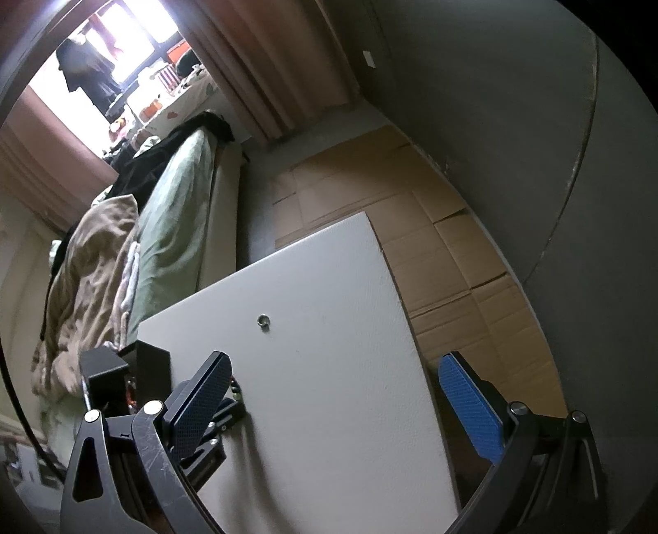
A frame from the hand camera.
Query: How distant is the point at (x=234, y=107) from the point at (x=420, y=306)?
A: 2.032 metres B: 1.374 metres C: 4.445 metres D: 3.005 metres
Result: B
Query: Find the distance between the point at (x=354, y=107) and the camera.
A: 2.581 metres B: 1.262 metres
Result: B
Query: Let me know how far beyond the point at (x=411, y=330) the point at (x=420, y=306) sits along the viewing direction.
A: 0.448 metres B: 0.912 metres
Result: A
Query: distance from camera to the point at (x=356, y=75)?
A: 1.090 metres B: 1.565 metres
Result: A
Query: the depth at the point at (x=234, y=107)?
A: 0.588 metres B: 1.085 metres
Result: B
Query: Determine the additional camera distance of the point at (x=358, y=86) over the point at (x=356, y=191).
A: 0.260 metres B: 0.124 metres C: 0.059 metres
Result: A
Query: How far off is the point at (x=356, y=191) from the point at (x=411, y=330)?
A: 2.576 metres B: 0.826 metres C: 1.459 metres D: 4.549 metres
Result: B
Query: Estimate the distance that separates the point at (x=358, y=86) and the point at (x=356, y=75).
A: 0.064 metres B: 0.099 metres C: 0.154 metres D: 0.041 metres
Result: B
